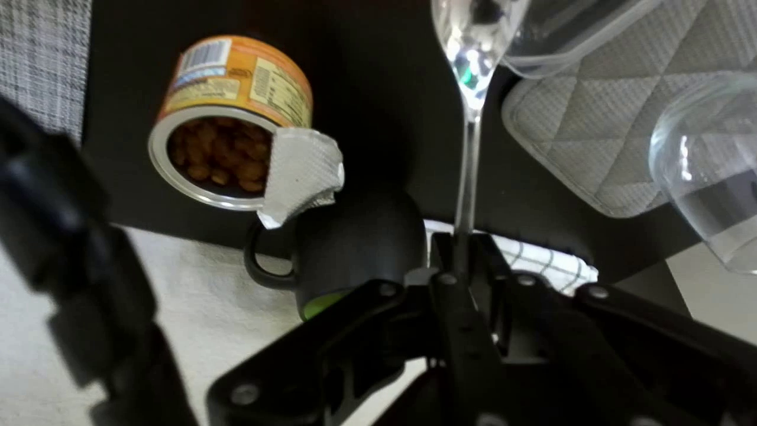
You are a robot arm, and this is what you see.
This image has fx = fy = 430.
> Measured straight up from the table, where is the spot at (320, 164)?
roughly 6.3 cm
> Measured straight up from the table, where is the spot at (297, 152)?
roughly 6.6 cm
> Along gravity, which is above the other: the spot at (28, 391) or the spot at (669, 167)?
the spot at (28, 391)
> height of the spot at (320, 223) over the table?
roughly 5.9 cm
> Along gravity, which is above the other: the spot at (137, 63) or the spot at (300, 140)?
the spot at (300, 140)
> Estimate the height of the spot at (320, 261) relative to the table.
roughly 8.7 cm
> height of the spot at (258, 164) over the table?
roughly 4.2 cm
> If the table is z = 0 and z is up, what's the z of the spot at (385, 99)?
roughly 0.0 cm
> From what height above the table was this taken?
roughly 22.9 cm
